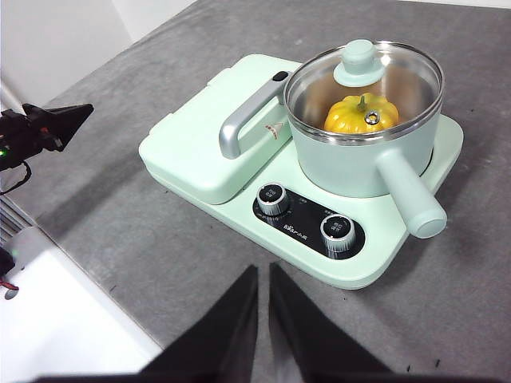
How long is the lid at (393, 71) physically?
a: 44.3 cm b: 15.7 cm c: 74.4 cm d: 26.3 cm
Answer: b
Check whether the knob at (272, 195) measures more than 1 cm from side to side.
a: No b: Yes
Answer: b
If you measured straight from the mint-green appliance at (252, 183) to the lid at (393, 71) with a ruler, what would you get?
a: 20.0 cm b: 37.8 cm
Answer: a
